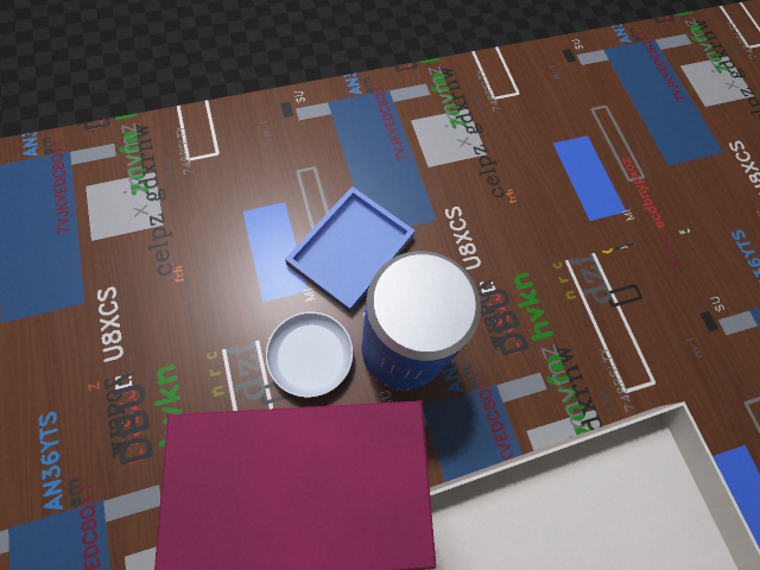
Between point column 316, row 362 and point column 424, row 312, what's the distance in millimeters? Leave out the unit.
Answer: 136
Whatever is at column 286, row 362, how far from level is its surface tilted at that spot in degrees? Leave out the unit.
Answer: 0
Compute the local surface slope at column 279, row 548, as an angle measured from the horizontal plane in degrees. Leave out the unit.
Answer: 0
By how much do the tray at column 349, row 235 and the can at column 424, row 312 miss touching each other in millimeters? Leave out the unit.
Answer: 19
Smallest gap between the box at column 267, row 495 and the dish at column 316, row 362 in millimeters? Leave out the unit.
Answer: 27
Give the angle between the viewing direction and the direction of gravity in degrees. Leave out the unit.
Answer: 21
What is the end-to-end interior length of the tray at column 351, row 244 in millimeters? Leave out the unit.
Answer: 79
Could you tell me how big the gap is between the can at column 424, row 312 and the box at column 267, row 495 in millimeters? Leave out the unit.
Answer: 32
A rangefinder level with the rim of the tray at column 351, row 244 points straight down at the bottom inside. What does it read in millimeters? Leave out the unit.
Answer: 9
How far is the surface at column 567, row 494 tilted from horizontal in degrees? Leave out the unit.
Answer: 0
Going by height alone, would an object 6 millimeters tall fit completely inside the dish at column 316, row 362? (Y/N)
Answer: Y.
